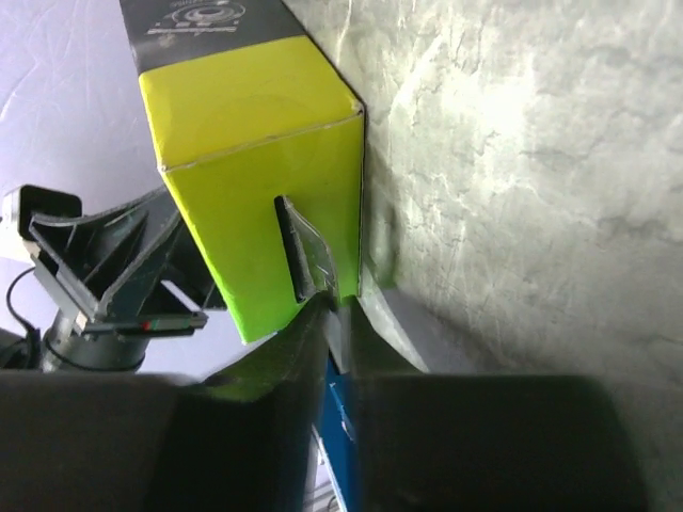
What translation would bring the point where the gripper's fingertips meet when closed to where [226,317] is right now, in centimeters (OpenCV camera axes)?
(-13.1, 5.2, 31.7)

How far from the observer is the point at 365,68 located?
0.102m

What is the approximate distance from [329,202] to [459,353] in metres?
0.059

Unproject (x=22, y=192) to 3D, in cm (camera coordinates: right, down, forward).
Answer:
(-22.2, -4.2, 28.2)

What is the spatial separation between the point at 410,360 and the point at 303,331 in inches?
2.07

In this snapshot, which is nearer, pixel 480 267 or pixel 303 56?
pixel 480 267

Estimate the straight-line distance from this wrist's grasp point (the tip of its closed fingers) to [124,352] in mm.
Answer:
178

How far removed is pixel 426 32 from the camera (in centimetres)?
7.4

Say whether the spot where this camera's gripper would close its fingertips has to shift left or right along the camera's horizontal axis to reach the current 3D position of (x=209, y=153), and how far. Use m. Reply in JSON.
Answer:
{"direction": "left", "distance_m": 0.029}

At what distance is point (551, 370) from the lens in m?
0.072

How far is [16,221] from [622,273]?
1.123 feet

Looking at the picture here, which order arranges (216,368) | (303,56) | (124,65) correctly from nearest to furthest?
(303,56) → (124,65) → (216,368)

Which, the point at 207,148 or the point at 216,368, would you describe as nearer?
the point at 207,148

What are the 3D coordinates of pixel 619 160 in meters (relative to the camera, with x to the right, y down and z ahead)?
(0.031, -0.011, 0.047)

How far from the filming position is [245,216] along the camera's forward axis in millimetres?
120

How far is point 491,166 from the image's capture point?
0.226ft

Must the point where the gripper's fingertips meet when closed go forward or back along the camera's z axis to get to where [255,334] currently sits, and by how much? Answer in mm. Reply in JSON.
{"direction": "forward", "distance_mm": 21}

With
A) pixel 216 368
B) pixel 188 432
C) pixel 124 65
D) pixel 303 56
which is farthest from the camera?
pixel 216 368

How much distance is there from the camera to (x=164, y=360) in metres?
0.457

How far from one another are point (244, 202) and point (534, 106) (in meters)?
0.081

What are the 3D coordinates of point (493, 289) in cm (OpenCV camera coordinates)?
(2.8, 0.7, 8.0)

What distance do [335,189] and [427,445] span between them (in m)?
0.102

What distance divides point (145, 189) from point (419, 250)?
0.337 m

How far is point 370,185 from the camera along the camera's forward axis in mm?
126

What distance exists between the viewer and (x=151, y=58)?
130 millimetres

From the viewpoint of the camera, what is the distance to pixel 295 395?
0.279 feet

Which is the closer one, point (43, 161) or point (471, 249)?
point (471, 249)
